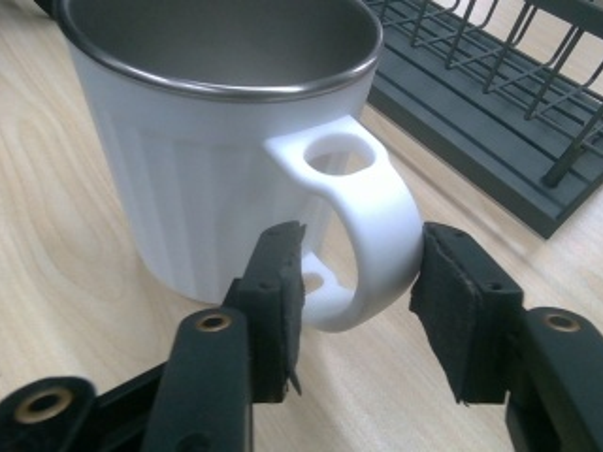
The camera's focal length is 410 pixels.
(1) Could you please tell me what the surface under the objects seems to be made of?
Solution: It seems to be made of light-coloured wood or a wood-effect laminate.
(2) Depth order question: does point column 534, row 157 come after point column 93, row 375 going away from the camera? Return a boolean.
Solution: True
(3) Which of these two is further from the camera: point column 98, row 283, point column 63, row 98?
Solution: Point column 63, row 98.
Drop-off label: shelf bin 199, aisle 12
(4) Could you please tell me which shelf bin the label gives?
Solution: Shelf bin 199
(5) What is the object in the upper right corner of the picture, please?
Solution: A dark wire rack
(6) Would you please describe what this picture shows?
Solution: A white mug with a metal rim stands on a light wood-look table, with black gripper jaws on either side of its handle and a dark wire rack behind it.
(7) In the actual world, the spot seen at column 528, row 113 is how far from point column 428, row 194?
Solution: 2.5 in.
(8) How far from the camera would you say the spot seen at column 528, row 113 is?
Solution: 8.0 in.
